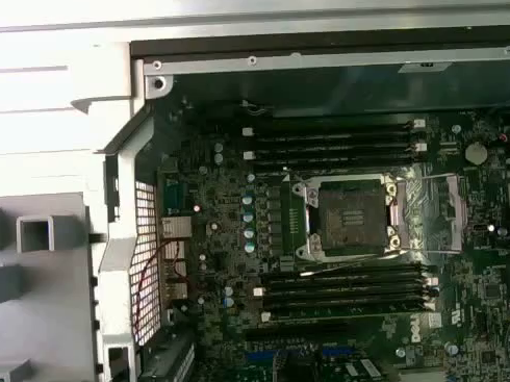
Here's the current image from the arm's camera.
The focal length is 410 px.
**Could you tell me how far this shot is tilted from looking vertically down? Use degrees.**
5 degrees

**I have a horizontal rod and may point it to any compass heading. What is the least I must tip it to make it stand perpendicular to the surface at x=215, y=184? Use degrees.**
89 degrees

